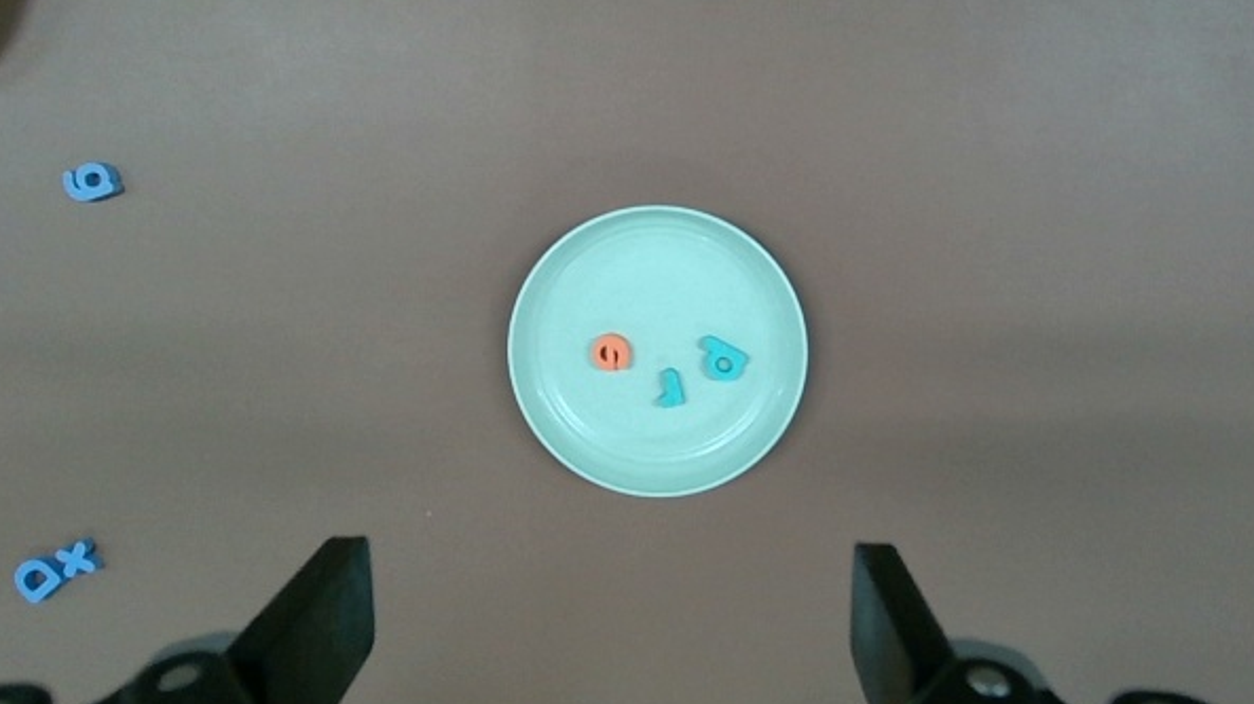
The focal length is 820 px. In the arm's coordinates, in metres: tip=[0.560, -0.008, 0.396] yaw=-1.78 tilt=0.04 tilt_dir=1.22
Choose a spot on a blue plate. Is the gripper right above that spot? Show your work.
Blue plate: pixel (671, 280)
Where the gripper would land: (677, 287)
Gap right in the picture ≈ -0.004 m
Gap up in the picture ≈ 0.005 m
Picture right, in the arm's axes = (cos(yaw), sin(yaw)) = (cos(-1.78), sin(-1.78)) = (-0.208, -0.978)
Picture up, in the arm's axes = (-sin(yaw), cos(yaw)) = (0.978, -0.208)
Move = gap right * picture right + gap up * picture up = -0.004 * (-0.208, -0.978) + 0.005 * (0.978, -0.208) = (0.006, 0.003) m
New position = tip + move = (0.560, -0.008) + (0.006, 0.003) = (0.566, -0.005) m
Length of the move = sqrt(0.006^2 + 0.003^2) = 0.007 m
Lined up (within 0.02 m)? 0.007 < 0.02, so yes
